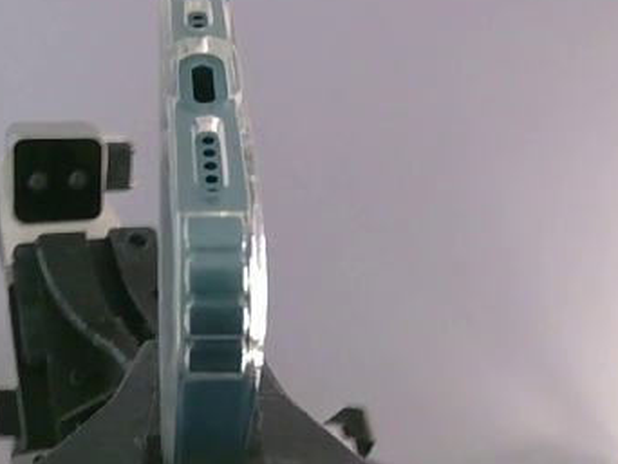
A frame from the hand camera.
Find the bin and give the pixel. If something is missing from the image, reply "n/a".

n/a

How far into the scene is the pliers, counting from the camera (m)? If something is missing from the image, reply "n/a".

n/a

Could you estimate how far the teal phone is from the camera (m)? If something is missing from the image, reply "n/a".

0.085 m

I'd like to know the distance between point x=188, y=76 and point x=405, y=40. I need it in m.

0.803 m

